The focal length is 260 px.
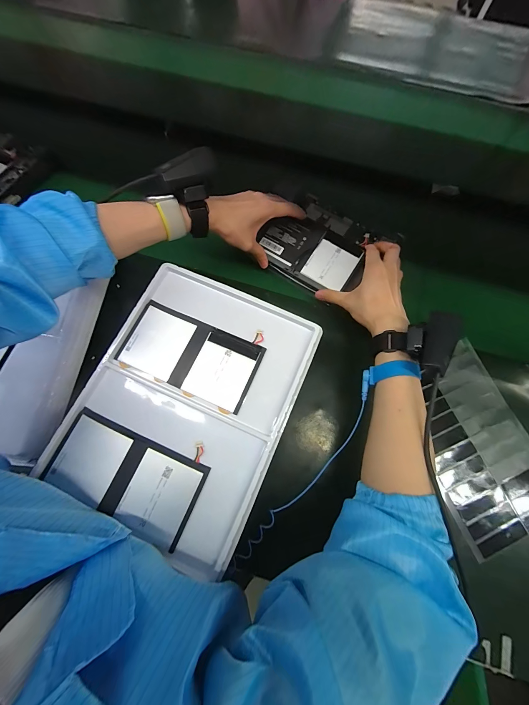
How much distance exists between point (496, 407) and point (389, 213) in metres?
0.372

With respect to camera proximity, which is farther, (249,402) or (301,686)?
(249,402)

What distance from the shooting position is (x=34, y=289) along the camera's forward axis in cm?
26.2

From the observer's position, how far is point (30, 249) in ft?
0.850

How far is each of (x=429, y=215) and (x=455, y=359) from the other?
0.939 feet

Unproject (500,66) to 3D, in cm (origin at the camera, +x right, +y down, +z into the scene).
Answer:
(64.3, -78.1, 71.7)

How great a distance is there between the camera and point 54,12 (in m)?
0.695

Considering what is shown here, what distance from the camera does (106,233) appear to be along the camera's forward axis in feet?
0.975

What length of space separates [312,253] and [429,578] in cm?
42.3

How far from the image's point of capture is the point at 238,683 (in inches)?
6.17

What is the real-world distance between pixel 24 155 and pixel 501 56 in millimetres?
1211

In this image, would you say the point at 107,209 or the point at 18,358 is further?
the point at 18,358

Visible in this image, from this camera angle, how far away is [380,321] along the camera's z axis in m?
0.337

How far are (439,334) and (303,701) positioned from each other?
31.3 cm

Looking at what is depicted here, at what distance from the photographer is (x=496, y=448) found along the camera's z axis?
1.222ft

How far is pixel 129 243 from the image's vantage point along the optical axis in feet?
1.047

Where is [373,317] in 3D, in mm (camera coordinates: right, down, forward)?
(143, -46, 344)

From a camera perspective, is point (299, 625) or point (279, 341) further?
point (279, 341)

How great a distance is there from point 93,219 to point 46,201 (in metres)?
0.042

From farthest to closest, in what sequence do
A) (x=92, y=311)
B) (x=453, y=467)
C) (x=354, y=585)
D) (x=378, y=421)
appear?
(x=92, y=311)
(x=453, y=467)
(x=378, y=421)
(x=354, y=585)

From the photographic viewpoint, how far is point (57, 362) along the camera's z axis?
0.375 m

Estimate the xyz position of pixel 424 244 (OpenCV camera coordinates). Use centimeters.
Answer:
(29.3, -19.7, 48.1)

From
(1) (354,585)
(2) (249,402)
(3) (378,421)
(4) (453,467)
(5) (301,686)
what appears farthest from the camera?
(4) (453,467)
